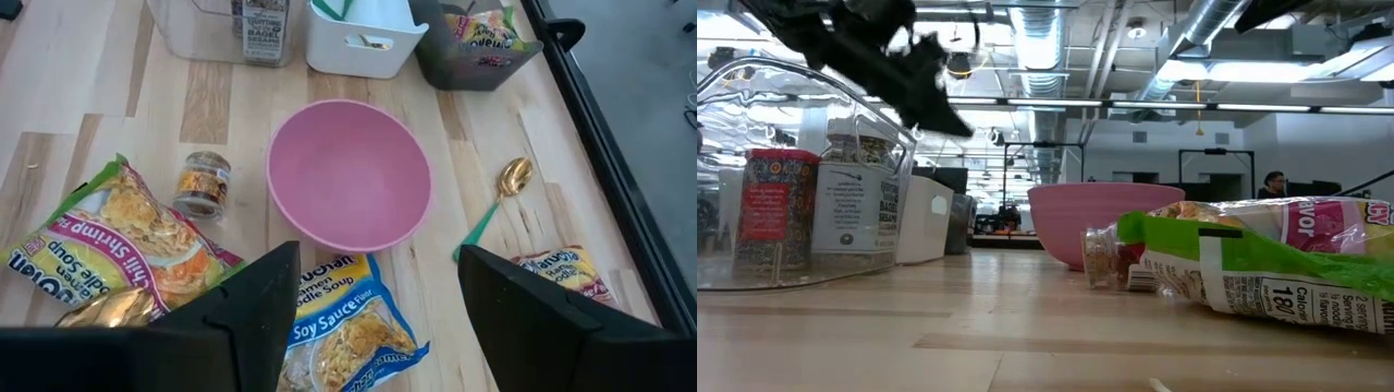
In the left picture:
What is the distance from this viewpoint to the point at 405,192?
343mm

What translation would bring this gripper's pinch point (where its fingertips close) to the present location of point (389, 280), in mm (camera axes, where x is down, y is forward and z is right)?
(62, 240, 29)

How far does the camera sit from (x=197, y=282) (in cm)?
27.2

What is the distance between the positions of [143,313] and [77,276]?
5.2cm

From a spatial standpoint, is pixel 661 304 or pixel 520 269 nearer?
pixel 520 269

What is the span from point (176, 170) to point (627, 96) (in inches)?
106.49

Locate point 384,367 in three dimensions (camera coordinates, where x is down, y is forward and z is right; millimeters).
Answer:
(140, 293, 30)

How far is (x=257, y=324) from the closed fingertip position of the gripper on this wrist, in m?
0.049

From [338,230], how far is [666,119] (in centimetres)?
274.6

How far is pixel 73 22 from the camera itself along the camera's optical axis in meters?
0.381

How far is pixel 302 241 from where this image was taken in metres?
0.344

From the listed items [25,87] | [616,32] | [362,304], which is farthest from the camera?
[616,32]

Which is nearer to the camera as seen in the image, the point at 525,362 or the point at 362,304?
the point at 525,362

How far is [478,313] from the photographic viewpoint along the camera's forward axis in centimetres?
9.2

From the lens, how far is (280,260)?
3.55 inches

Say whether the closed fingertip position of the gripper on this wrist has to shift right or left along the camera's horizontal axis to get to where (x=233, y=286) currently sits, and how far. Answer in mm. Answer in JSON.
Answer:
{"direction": "left", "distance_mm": 35}

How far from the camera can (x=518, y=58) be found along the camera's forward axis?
45.4cm

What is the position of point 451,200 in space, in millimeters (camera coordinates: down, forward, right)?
(3, 411, 119)

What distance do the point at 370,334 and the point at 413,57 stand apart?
384 millimetres

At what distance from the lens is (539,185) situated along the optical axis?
45.7 centimetres

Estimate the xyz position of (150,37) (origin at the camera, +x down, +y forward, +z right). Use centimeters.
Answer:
(-18.3, 39.9, -22.6)

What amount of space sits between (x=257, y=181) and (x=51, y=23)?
280 mm

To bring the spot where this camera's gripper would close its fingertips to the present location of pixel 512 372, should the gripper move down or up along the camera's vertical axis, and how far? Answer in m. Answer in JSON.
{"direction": "down", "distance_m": 0.020}

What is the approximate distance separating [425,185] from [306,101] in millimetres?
183

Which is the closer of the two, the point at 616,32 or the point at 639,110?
the point at 639,110

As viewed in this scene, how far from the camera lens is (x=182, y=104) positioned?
37.3cm

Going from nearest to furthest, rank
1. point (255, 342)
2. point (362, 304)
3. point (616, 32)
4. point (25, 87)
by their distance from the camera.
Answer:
point (255, 342) → point (362, 304) → point (25, 87) → point (616, 32)
